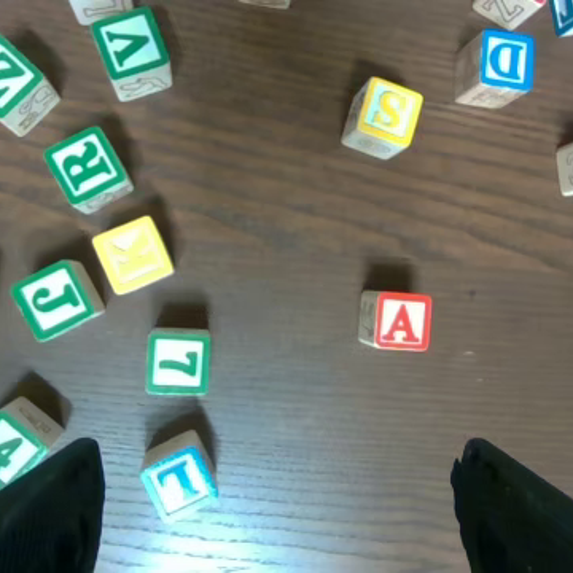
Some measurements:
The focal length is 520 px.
**Question:** On the horizontal interval spanning the centers of the wooden block at [179, 471] and the cube at [54, 295], which end, right or left, is the cube at [54, 295] at?
**Answer:** Left

**Question:** Would cropping away the right half of this picture keep the wooden block at [179, 471] in view?
**Answer:** Yes

**Question:** If a printed copy of the photo were rotated by 180 degrees once, where would the cube at [54, 295] be, right or left?
**Answer:** Right

**Question:** Measuring distance in pixels from the image's bottom edge, which of the wooden block at [179, 471] or the cube at [54, 295] is closer?
**Answer:** The wooden block

